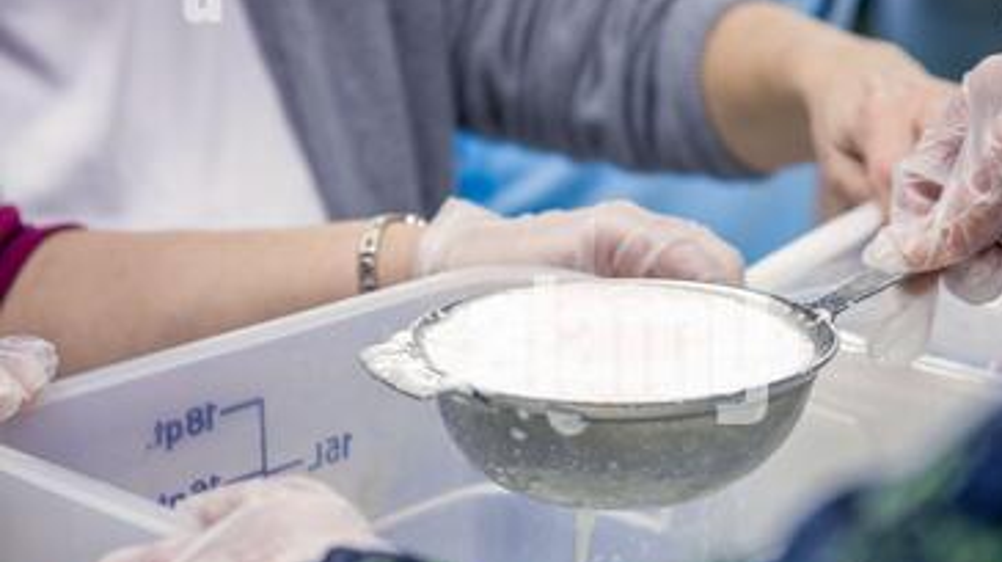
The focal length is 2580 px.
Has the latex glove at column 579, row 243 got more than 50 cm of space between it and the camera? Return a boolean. true
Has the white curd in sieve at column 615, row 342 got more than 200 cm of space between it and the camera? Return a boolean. false
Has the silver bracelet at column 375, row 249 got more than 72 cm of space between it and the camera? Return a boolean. true
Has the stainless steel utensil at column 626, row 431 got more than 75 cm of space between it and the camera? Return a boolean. true
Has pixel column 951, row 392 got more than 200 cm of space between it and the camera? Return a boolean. false
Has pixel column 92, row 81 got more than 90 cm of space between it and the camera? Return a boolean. true
